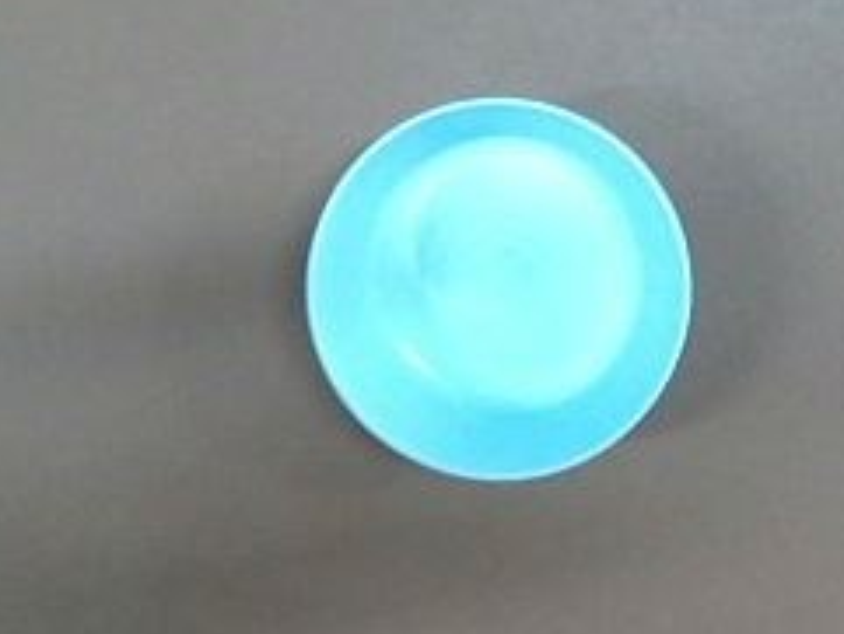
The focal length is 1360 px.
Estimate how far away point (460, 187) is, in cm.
45.5
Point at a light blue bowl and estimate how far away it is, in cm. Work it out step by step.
Location: (499, 267)
Edge pixels: (309, 288), (688, 288)
Span in the image = 688 - 309 = 379 px
Actual span ≈ 12.3 cm
Distance from the camera = focal length · actual span / span in the image = 1360 · 12.3 / 379 = 44.1 cm
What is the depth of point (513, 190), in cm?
45.5
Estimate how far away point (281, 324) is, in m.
0.47
